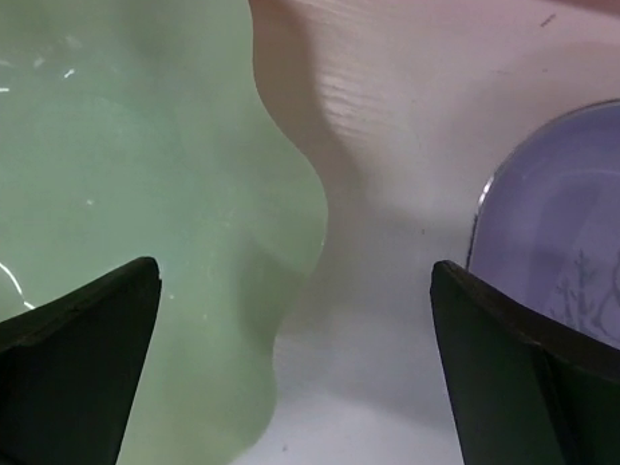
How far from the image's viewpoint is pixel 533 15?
0.190m

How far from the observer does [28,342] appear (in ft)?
0.284

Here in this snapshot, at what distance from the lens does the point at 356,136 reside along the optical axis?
0.210 m

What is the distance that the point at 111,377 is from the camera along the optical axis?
0.117 m

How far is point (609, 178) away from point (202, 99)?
0.163 metres

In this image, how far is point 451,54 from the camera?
198 mm

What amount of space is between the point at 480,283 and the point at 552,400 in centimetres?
4.8

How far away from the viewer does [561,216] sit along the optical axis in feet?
0.663

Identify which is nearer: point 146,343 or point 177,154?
point 146,343

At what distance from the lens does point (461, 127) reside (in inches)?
7.98

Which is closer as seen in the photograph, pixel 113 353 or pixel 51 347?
pixel 51 347

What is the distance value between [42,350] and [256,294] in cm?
13.7

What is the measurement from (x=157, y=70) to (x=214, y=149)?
0.041 metres

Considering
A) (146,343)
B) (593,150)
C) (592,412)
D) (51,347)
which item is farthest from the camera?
(593,150)

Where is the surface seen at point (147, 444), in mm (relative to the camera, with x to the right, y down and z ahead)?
(-61, 80, 202)

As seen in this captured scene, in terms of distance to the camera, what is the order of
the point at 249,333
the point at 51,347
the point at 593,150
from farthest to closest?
the point at 249,333 → the point at 593,150 → the point at 51,347

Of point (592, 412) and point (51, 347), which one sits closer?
point (592, 412)

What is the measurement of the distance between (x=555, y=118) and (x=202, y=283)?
0.521 ft

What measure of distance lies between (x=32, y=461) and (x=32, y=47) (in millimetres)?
196

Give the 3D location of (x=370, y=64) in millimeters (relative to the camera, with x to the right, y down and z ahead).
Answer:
(24, -66, 203)

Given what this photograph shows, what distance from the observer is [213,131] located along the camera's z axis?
0.218m

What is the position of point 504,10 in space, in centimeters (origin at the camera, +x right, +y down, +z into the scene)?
(7.3, -8.4, 19.2)

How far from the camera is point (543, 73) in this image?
0.637 feet
